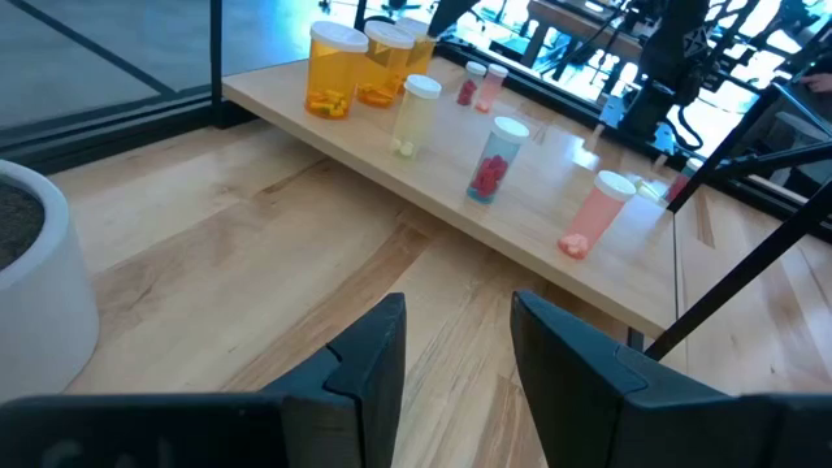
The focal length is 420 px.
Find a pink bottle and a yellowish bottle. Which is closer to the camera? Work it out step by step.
Pink bottle: at (614, 190), depth: about 26.8 cm
Yellowish bottle: at (339, 40), depth: about 31.2 cm
Depths: 26.8 < 31.2
Closer to the camera: pink bottle
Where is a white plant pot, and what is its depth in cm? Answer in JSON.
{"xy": [47, 298], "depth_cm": 15.5}
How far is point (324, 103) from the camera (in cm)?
34.5
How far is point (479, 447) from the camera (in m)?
0.222
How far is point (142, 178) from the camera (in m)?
0.299
